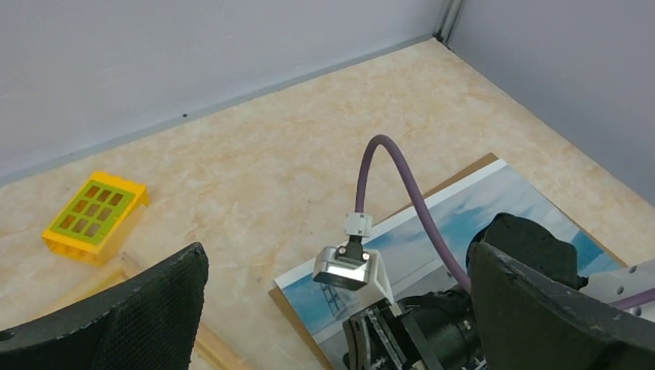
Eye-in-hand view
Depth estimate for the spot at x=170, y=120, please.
64.2 centimeters.
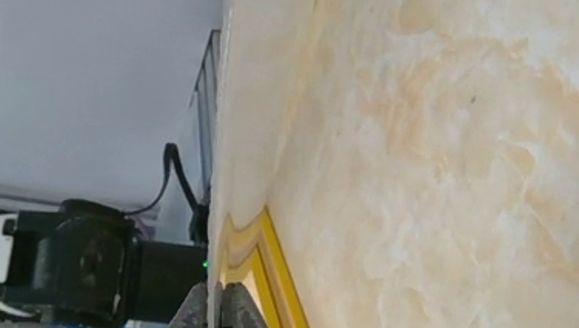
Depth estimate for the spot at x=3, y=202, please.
81.5 centimeters.
